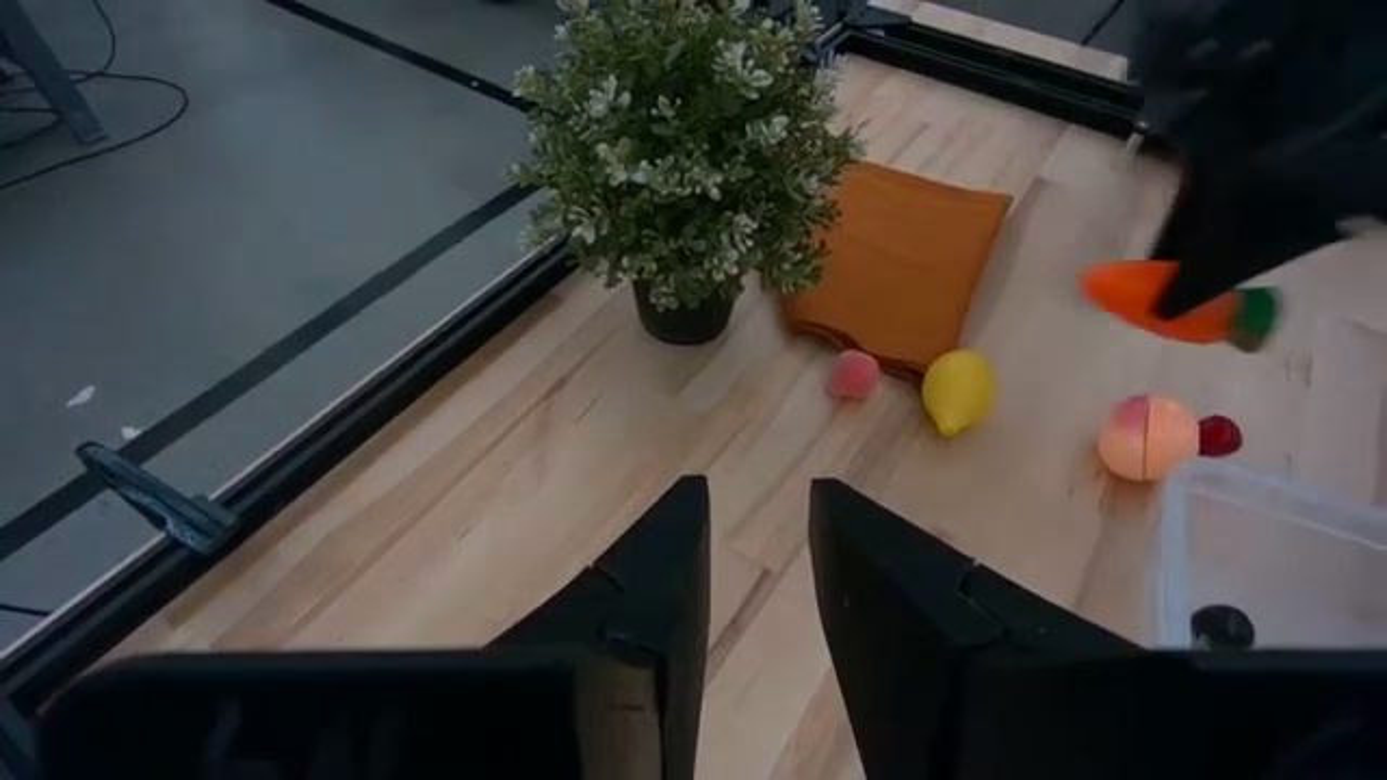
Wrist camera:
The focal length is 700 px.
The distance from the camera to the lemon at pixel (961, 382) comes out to 16.7 in.
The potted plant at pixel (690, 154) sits 13.5 in from the camera.
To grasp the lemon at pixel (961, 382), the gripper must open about 1.8 in.
